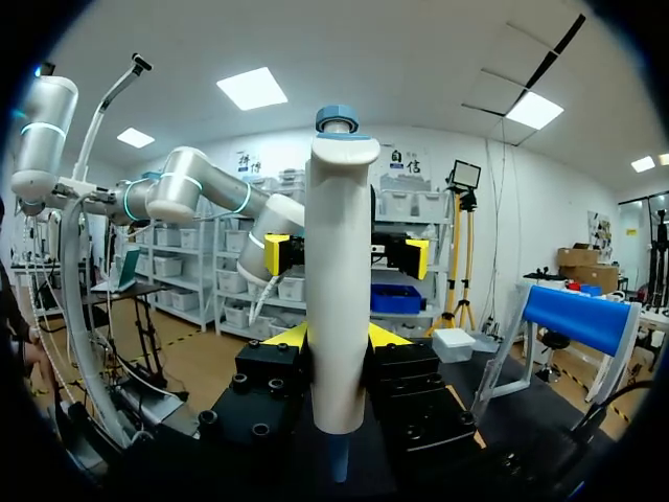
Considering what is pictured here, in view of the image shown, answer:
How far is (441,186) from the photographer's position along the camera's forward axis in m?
2.321

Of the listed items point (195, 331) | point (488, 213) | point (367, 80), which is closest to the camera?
point (367, 80)

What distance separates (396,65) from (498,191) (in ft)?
6.340

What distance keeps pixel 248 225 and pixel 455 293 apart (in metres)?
2.589

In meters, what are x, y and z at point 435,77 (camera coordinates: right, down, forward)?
(0.875, -1.516, 1.441)

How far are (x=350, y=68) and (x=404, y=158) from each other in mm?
1239

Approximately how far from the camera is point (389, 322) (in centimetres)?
210.5

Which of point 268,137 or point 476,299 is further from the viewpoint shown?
point 268,137

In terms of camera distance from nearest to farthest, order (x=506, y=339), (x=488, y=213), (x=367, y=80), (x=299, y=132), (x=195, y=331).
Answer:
(x=506, y=339) → (x=367, y=80) → (x=195, y=331) → (x=488, y=213) → (x=299, y=132)

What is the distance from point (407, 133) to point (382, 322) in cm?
221.9

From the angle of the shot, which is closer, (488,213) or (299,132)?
(488,213)

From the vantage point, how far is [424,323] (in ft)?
6.835

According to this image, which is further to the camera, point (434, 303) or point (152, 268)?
point (152, 268)

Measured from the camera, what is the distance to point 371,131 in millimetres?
2458

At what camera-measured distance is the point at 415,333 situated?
1.923 metres

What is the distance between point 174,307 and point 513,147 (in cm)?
522.1

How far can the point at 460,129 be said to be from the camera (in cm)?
221.0

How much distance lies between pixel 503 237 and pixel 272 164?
3081mm

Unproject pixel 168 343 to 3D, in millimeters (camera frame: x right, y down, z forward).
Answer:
(-1754, 1020, 1590)

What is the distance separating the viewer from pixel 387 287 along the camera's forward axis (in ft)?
7.533

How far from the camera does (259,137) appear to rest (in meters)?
2.673

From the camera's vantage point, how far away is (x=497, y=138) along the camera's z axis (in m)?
2.174

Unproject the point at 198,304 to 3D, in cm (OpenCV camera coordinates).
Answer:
(-192.8, 82.5, 248.9)
